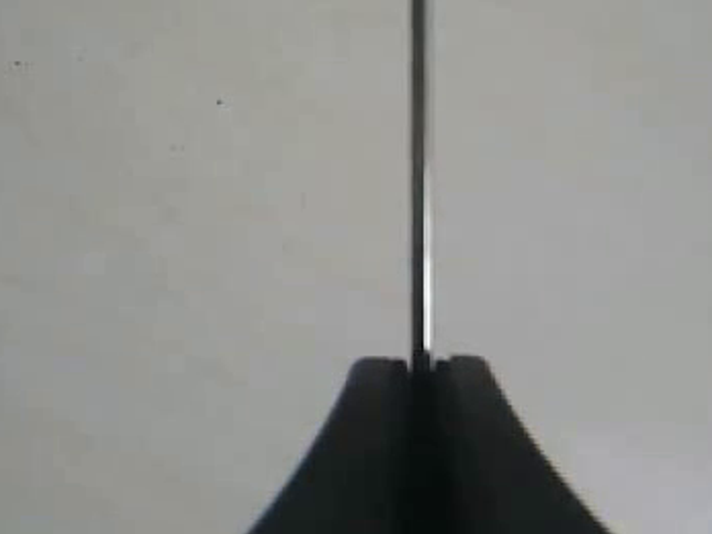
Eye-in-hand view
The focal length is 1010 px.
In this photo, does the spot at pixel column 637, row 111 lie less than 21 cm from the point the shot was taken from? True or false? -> False
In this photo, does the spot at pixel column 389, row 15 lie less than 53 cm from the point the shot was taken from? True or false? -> True
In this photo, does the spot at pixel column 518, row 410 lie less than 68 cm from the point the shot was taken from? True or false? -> True
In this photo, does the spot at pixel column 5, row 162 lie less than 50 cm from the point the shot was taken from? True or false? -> True
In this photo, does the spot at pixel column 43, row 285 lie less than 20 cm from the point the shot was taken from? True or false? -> False
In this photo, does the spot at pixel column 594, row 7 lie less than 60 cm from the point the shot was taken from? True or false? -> True
